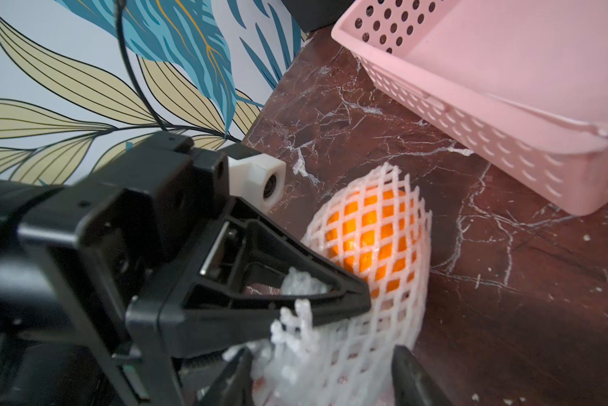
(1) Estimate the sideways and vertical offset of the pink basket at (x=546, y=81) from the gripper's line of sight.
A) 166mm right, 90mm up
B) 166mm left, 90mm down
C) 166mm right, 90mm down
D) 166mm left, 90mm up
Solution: A
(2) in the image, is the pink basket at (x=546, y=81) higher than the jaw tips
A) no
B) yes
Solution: B
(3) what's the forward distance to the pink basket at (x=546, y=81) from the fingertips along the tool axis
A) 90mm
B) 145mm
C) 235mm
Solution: B
